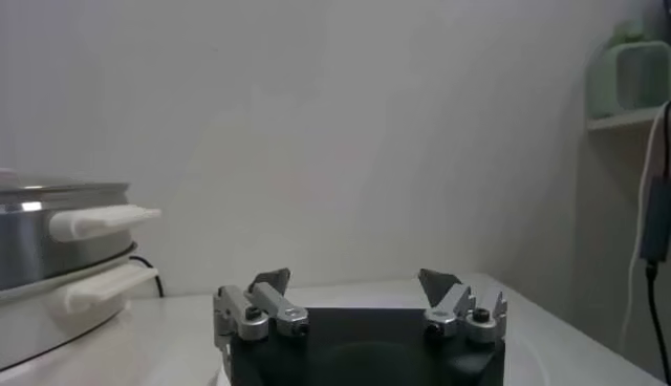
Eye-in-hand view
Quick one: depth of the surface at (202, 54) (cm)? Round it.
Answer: About 64 cm
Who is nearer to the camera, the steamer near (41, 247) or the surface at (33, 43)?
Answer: The steamer near (41, 247)
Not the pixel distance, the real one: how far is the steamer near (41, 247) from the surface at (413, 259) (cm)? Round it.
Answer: About 56 cm
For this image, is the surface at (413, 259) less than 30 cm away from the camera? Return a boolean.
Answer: False
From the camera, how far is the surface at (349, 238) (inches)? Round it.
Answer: About 26 in
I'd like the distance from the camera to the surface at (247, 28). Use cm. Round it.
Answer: About 64 cm
